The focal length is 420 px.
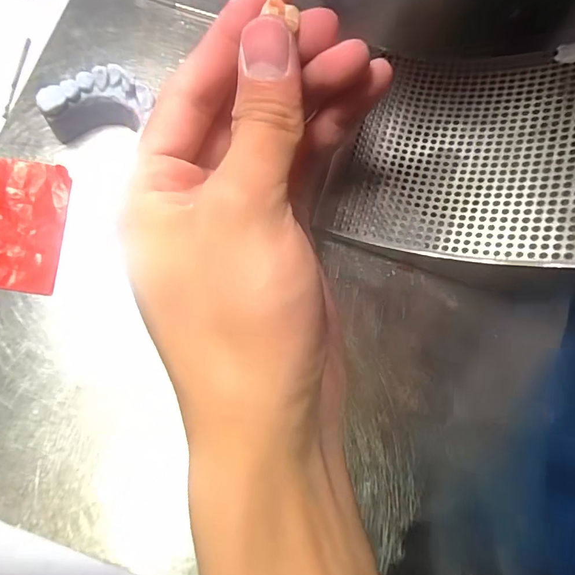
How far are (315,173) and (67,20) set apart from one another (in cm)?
15.3

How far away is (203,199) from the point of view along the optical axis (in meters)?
0.115

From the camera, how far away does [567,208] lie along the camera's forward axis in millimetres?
168

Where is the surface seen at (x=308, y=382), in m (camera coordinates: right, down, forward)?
(0.004, 0.025, 0.115)

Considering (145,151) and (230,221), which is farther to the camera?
(145,151)

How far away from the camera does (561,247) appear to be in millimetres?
164

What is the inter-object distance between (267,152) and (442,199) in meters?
0.093

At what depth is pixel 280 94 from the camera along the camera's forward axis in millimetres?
131

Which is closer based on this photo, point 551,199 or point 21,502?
point 21,502

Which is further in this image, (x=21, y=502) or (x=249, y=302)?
(x=21, y=502)

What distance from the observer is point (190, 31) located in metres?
0.203

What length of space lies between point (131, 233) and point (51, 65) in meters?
0.127

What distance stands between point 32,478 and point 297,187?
152mm

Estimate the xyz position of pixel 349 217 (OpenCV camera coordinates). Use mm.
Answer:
(24, -31, 188)

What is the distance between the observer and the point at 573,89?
0.184 metres

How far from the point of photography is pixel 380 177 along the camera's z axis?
0.634 feet

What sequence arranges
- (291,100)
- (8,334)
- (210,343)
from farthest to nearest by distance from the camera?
(8,334) > (291,100) > (210,343)

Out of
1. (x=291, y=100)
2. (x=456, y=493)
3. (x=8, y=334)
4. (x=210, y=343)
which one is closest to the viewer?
(x=210, y=343)

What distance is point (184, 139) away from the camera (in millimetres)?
140

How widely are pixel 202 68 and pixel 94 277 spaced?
94mm

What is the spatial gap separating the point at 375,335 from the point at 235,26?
0.422ft

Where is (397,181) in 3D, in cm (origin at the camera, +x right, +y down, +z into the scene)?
(4.5, -4.7, 19.3)

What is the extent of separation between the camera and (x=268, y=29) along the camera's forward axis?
0.124 meters
